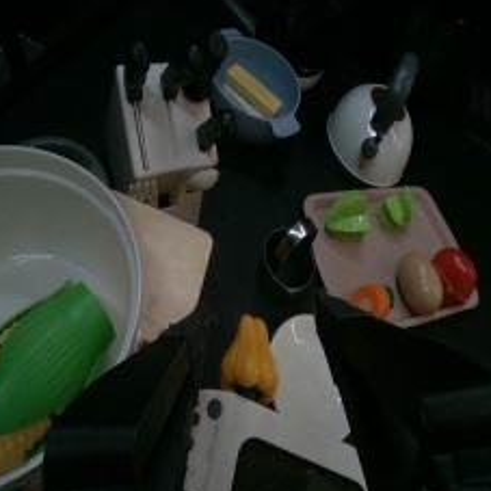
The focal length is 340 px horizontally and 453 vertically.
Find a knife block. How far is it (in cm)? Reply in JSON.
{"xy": [165, 113], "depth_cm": 30.2}
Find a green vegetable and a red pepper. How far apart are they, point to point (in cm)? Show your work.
Green vegetable: at (40, 351), depth ~ 20.1 cm
Red pepper: at (455, 273), depth ~ 39.9 cm
Gap in the image plane ~ 37.3 cm
Depth gap = 39.9 - 20.1 = 19.8 cm
Distance = sqrt(gap in the image plane**2 + depth gap**2) = sqrt(37.3**2 + 19.8**2) = 42.2 cm
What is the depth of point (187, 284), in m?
0.265
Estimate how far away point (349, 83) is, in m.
0.576
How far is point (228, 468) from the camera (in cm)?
25.1
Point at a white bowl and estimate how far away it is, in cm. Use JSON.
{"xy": [44, 264], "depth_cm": 26.9}
